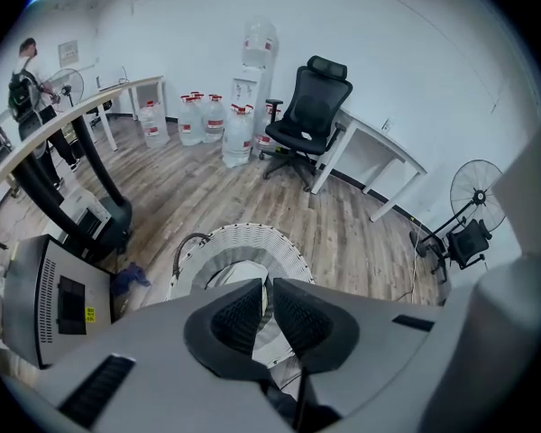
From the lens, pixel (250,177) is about 51.5 inches away.
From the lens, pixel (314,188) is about 51.4 inches away.
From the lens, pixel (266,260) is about 25.1 inches away.
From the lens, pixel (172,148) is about 53.0 inches away.
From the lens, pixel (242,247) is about 24.1 inches away.
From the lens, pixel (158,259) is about 28.1 inches away.
